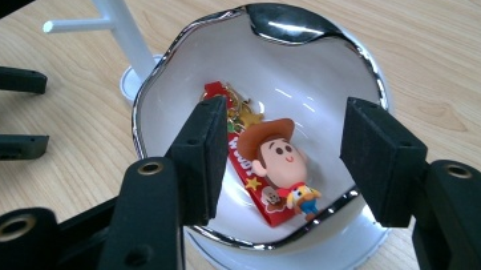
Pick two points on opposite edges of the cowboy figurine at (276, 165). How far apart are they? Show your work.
Physical size ≈ 5.2 cm
Endpoints: (260, 123), (293, 208)
Size in the image = √((293 − 260)² + (208 − 123)²) = 91 px
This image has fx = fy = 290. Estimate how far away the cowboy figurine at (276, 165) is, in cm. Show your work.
Depth = focal length × physical size ÷ size in the image = 290 × 5.2 ÷ 91 = 16.6 cm
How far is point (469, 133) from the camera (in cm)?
22.2
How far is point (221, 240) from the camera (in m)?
0.13
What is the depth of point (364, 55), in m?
0.13
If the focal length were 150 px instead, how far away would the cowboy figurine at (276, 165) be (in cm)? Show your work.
Depth = focal length × physical size ÷ size in the image = 150 × 5.2 ÷ 91 = 8.6 cm
